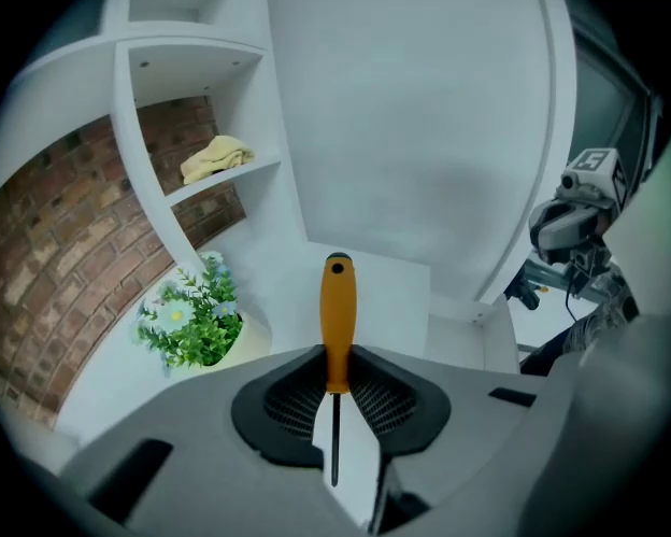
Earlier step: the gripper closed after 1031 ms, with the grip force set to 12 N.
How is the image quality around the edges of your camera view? The edges are dark and distorted, as in a wide fisheye view.
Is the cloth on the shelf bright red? No, it is pale yellow.
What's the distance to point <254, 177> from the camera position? 0.386 m
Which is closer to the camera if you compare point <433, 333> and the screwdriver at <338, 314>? the screwdriver at <338, 314>
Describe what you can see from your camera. A screwdriver with an orange-yellow handle is held between black gripper fingers, in front of white shelving and panels. To the left are a pale yellow cloth on a shelf, a potted plant with light flowers, and a brick-patterned surface. On the right, another robotic-looking device with a black-and-white square pattern is visible.
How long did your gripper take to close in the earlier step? 1031 ms
